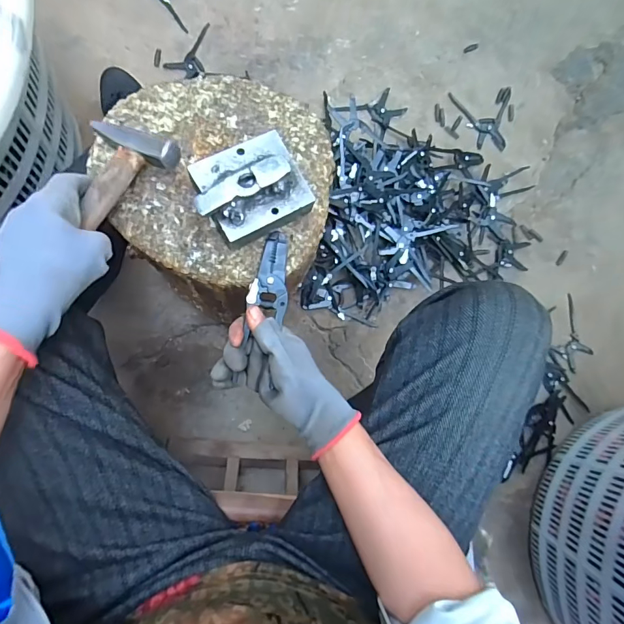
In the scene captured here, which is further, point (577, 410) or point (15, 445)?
point (577, 410)

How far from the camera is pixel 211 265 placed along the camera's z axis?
395mm

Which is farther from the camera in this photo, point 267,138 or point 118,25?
point 118,25

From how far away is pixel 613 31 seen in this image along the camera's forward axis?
35.22 inches

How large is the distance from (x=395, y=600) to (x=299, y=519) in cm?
12.0

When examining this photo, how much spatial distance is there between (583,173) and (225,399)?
84.9 centimetres

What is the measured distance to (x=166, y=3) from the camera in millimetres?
787

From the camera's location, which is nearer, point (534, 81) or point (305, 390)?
point (305, 390)

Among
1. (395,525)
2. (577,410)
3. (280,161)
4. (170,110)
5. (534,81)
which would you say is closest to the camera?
(395,525)

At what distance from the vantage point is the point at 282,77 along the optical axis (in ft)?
2.58

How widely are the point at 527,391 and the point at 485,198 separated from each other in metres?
0.54

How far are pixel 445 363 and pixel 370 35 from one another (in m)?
0.77

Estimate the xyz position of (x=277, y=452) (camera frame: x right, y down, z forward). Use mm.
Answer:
(-59, 237, 677)

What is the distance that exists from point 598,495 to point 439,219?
19.46 inches

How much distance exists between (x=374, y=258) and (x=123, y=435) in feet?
1.59

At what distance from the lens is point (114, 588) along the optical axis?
342mm

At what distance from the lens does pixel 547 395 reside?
0.76m

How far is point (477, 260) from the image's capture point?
2.524 feet

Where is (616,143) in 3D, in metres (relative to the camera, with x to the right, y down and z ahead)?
(0.629, -0.347, 0.828)

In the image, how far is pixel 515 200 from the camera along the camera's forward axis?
2.639 ft

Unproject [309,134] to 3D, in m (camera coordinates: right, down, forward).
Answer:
(-0.002, -0.190, 0.430)

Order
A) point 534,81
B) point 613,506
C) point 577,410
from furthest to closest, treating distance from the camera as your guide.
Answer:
point 534,81 > point 577,410 > point 613,506

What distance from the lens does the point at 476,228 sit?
777 millimetres
